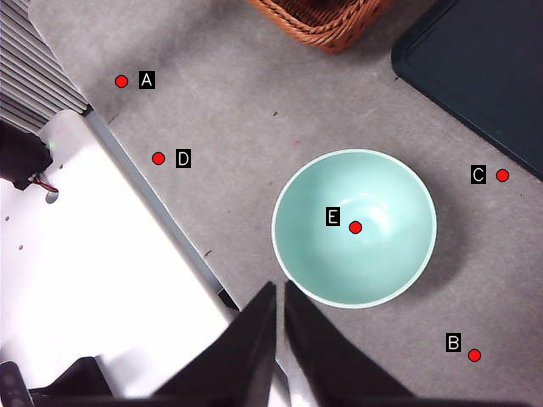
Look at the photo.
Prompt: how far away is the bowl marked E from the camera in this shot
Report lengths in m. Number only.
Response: 0.328

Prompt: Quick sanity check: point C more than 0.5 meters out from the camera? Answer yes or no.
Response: no

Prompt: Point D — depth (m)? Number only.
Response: 0.423

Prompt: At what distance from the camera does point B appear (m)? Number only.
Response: 0.278

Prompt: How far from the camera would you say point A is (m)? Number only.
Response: 0.476

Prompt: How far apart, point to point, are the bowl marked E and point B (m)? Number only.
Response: 0.127

